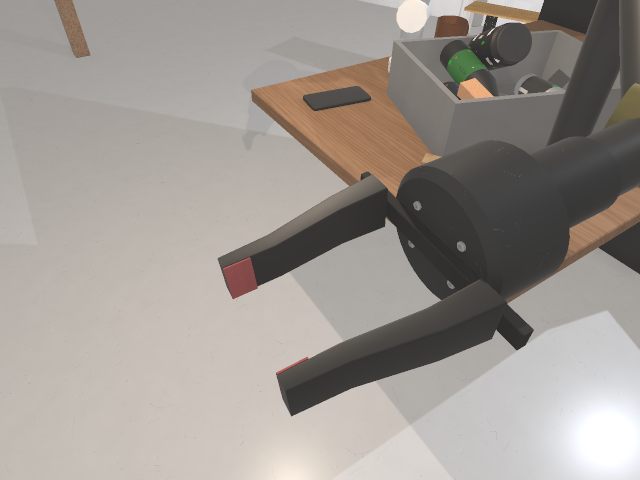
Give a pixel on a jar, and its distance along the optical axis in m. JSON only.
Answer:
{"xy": [502, 45], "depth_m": 0.846}

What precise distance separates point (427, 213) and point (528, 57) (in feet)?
3.243

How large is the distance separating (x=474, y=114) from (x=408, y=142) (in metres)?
0.148

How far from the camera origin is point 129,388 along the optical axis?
1139 millimetres

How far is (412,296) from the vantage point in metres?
1.381

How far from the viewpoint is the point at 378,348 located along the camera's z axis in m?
0.175

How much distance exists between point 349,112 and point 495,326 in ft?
2.662

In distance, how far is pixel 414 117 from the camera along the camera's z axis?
0.882 meters

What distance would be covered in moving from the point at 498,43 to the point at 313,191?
1.017m

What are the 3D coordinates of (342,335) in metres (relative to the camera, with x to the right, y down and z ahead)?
(0.065, 0.277, 1.270)

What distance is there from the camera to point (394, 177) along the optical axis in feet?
2.525

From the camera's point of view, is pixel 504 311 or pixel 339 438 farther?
pixel 339 438

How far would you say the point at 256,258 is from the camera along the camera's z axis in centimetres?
21.7

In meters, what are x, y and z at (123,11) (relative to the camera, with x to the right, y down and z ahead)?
(-1.548, -1.801, 3.455)

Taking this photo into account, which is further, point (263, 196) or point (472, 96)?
point (263, 196)

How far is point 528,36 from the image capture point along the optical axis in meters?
0.850

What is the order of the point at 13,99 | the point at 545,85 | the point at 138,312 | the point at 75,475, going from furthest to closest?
the point at 13,99, the point at 138,312, the point at 75,475, the point at 545,85

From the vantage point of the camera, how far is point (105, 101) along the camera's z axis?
232.2 centimetres
